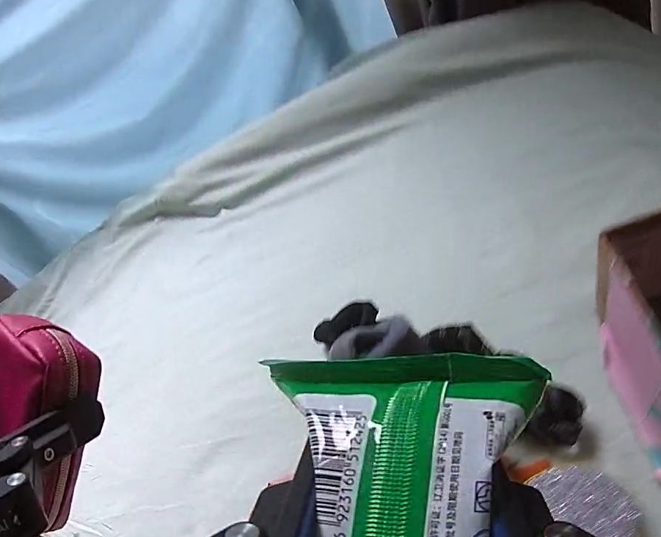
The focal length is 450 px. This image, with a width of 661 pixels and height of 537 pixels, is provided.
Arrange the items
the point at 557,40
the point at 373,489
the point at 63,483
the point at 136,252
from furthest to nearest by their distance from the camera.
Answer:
1. the point at 136,252
2. the point at 557,40
3. the point at 63,483
4. the point at 373,489

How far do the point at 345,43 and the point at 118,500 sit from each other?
36.62 inches

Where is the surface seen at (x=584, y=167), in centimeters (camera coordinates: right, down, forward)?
(26.0, -11.6, 41.4)

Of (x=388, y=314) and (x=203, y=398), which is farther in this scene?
(x=203, y=398)

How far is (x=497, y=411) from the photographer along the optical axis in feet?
0.318

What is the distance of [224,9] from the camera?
2.616 feet

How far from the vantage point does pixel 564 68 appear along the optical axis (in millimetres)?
525

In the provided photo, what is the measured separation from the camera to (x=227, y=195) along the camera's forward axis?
2.066ft

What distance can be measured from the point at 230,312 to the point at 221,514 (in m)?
0.222

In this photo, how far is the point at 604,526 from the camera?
0.213m

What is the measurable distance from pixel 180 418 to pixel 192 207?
0.332 m

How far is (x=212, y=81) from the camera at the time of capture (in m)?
0.899

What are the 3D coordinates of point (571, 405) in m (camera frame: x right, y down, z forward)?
(0.164, 0.091, 0.266)

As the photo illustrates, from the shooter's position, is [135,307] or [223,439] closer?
[223,439]

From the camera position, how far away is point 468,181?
1.535 ft

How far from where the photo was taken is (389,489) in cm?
8.6

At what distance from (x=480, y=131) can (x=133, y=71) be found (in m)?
0.732

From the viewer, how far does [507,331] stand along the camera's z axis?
0.348 m

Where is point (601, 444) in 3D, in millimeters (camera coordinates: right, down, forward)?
(192, 121, 260)

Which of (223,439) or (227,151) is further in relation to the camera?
(227,151)

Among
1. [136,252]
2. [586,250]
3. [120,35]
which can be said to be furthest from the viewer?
[120,35]

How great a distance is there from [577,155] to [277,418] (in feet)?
1.346

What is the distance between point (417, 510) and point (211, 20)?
960 mm
